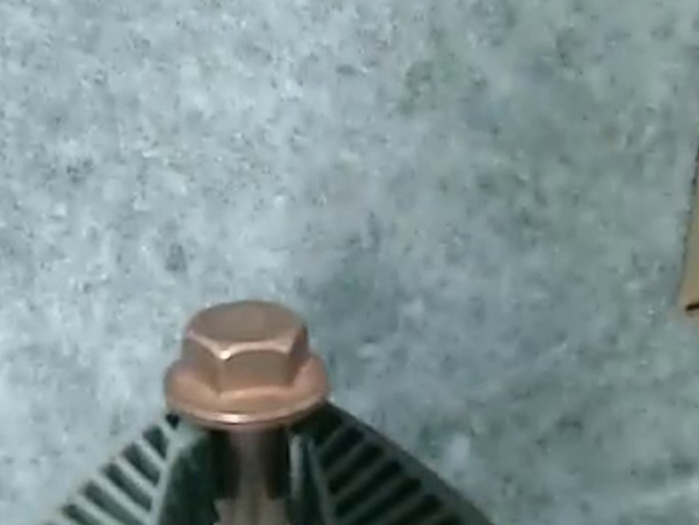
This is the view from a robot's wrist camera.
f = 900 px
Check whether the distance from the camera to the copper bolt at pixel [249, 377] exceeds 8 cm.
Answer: yes
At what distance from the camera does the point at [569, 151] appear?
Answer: Maybe 18.3 cm.
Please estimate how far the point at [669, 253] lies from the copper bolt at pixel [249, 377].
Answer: I'd say 10.7 cm.
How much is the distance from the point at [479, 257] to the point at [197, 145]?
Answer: 5.8 cm
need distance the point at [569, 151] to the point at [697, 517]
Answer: Just about 7.4 cm.
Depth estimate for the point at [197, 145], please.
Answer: Maybe 17.0 cm.
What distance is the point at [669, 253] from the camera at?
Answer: Around 18.0 cm.
